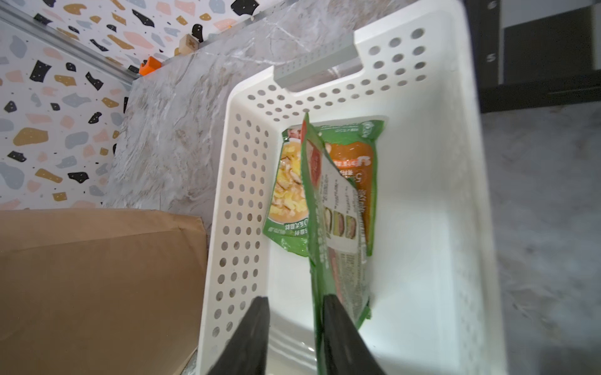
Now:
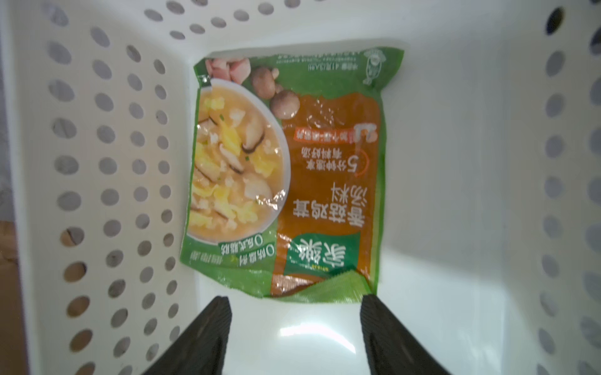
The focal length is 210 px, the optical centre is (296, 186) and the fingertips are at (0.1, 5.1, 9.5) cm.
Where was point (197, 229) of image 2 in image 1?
[274, 215]
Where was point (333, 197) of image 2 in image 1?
[347, 195]
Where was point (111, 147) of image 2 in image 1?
[245, 166]
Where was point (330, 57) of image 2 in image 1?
[345, 126]
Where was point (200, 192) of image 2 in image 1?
[277, 195]
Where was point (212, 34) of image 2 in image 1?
[292, 118]
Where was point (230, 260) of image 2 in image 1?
[290, 232]
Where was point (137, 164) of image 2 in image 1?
[252, 176]
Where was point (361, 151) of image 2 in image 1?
[362, 170]
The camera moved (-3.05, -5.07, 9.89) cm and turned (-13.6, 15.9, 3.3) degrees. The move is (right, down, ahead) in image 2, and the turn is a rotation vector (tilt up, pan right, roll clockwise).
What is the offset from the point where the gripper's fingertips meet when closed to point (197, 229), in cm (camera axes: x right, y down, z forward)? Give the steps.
Same point in image 1: (274, 215)
Lens distortion: small
Without the rotation = (274, 215) rotated by (13.6, -15.9, -3.3) degrees = (212, 168)
Disparity in y = 168 − 229 = -61 px
Pixels from centre = 168 − 186 = -18 px
Depth = (focal length × move down − pixels from centre × move ahead) / disparity = (210 × (-5.07) − (-18) × 9.89) / (-61) = (-1064.7 − (-178.02)) / (-61) = -886.68 / (-61) = 14.5 cm
Right of the camera ≈ -6.8 cm
Down from the camera ≈ 2.7 cm
From the fingertips = (right, down, depth) − fingertips = (-6.8, 2.7, 14.5) − (0.1, 5.1, 9.5) = (-6.9, -2.4, 5.0) cm
Is that point where the fingertips would close? no
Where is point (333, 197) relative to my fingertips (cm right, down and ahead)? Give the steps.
Same point in image 1: (347, 195)
Lens distortion: small
Without the rotation = (347, 195) rotated by (13.6, -15.9, -3.3) degrees = (287, 144)
Disparity in y = 144 − 197 = -53 px
Pixels from centre = 144 − 186 = -42 px
Depth = (focal length × move down − pixels from centre × move ahead) / disparity = (210 × (-5.07) − (-42) × 9.89) / (-53) = (-1064.7 − (-415.38)) / (-53) = -649.32 / (-53) = 12.3 cm
Right of the camera = (x − centre x) × depth / focal length = (333 − 296) × 12.3 / 210 = 2.2 cm
Down from the camera = (y − centre y) × depth / focal length = (197 − 186) × 12.3 / 210 = 0.6 cm
From the fingertips = (right, down, depth) − fingertips = (2.2, 0.6, 12.3) − (0.1, 5.1, 9.5) = (2.1, -4.5, 2.8) cm
Is that point where the fingertips would close? no
